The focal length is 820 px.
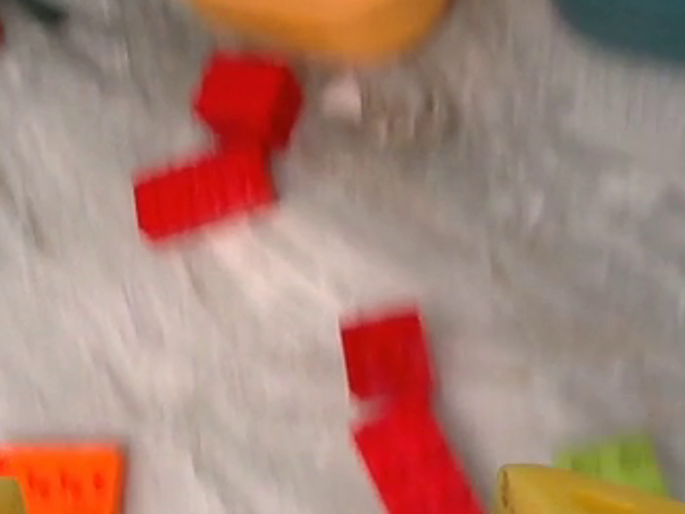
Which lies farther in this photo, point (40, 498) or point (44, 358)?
point (44, 358)

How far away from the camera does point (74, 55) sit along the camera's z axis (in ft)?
1.44

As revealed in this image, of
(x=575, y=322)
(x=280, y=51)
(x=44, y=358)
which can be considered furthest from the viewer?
(x=280, y=51)

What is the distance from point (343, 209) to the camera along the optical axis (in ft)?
1.21

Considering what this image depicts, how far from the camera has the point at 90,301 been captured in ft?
1.25

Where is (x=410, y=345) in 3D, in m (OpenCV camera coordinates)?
(0.025, 0.033, 0.317)

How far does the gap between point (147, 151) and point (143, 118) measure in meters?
0.02

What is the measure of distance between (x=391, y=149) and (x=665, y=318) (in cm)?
13.2

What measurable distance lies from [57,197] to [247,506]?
0.18 metres

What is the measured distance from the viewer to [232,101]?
0.36 m

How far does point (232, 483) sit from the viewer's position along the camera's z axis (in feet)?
1.10

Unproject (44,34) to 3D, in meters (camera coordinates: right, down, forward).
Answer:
(-0.173, -0.129, 0.450)

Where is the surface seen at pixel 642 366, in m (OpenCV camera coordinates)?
(0.109, 0.040, 0.318)

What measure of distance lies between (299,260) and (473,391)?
93 mm

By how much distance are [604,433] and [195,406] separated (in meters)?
0.16

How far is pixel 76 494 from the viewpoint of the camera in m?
0.34

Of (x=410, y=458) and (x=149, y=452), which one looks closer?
(x=410, y=458)

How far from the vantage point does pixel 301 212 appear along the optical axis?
14.64 inches

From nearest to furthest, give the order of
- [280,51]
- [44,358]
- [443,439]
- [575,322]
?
[443,439], [575,322], [44,358], [280,51]

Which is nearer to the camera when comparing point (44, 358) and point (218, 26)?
point (44, 358)

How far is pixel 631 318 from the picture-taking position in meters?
0.33

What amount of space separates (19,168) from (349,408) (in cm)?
22.2

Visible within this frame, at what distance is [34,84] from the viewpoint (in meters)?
0.44
